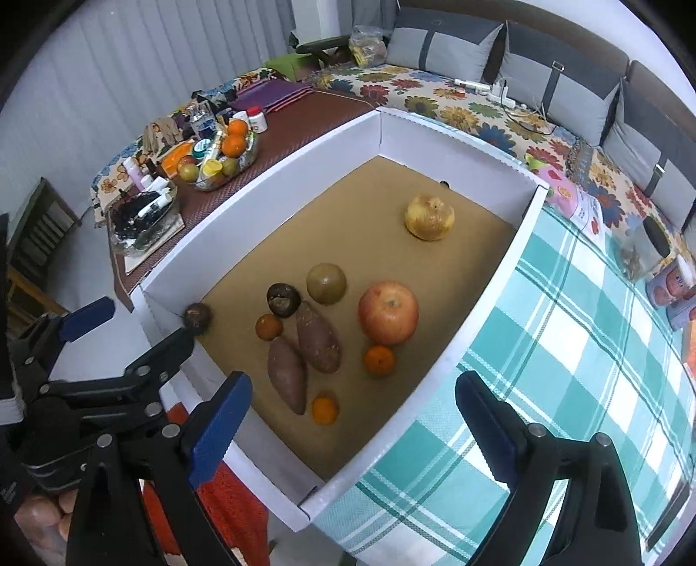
Tell me how far into the scene pixel column 392, row 85 sits, measured from the camera. Report lengths in cm. Just the number. -> 83.3
the depth at pixel column 409, row 523 (cm)? Just the number. -> 20.9
distance from camera to pixel column 287, row 238 (cm)? Just the number. -> 38.0
If I'm looking through this camera, how far away is pixel column 519, row 342 (cm)? Just the number. -> 29.0
between pixel column 386, row 483 and pixel column 316, row 513 which is further from camera -> pixel column 386, row 483
